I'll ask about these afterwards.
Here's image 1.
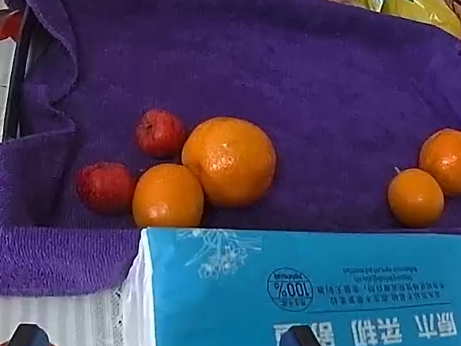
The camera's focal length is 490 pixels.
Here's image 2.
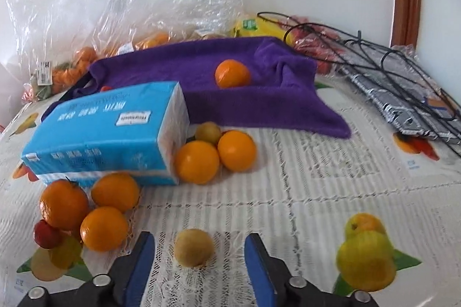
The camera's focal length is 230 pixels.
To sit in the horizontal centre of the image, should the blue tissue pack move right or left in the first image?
Left
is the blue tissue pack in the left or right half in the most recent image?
Left
